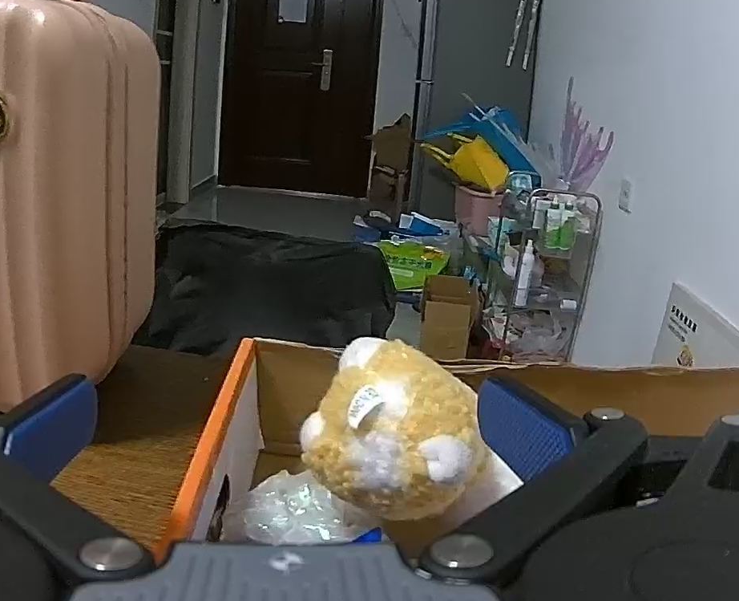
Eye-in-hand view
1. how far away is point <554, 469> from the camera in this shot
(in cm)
The depth is 8.6 centimeters.
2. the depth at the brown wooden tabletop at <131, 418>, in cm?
Maybe 33.9 centimeters.
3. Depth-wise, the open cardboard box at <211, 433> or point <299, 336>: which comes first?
The open cardboard box at <211, 433> sits closer.
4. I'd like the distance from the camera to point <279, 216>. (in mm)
I'd say 4088 millimeters.
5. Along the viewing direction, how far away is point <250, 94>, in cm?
Around 442.1 centimeters.
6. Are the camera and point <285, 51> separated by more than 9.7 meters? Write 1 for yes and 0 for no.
0
